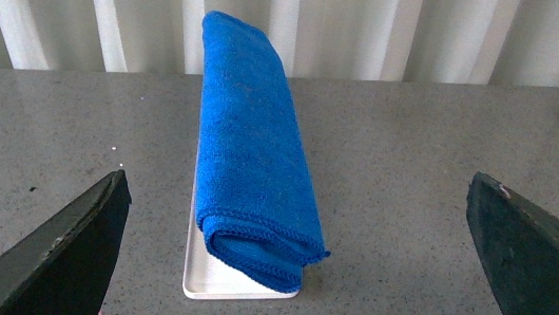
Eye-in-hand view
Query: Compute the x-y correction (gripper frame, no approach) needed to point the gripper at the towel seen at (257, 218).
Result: You'd move 0.6cm to the left and 12.9cm down.
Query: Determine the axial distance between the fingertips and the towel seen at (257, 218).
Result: Close to 11.7cm.
